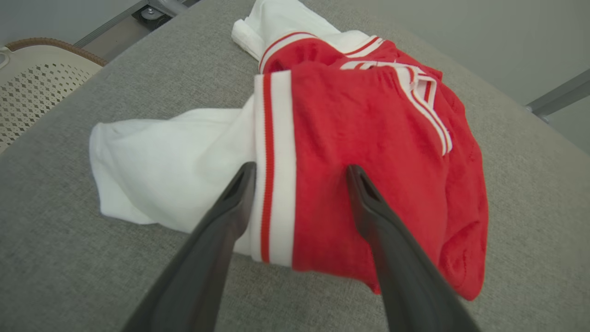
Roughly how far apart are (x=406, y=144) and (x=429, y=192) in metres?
0.024

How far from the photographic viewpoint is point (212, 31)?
7.63 inches

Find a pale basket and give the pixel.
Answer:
(32, 87)

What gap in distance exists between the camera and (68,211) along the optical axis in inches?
4.42

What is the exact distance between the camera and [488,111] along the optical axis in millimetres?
233

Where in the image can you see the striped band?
(272, 162)

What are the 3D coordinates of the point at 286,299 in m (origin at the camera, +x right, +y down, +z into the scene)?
(-0.005, 0.074, 0.117)

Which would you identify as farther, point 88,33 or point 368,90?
point 88,33

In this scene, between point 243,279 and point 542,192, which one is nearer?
point 243,279

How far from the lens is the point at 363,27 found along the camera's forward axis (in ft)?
0.809

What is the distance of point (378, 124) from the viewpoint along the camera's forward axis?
96 mm

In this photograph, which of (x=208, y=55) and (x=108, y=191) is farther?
(x=208, y=55)

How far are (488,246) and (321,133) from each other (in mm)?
171

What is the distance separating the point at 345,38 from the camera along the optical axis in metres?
0.203

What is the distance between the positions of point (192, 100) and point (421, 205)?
0.500 feet

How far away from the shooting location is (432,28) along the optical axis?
45.1 centimetres

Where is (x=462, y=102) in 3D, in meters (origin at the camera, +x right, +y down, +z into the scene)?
(0.173, -0.058, 0.227)

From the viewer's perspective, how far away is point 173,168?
9.2 centimetres
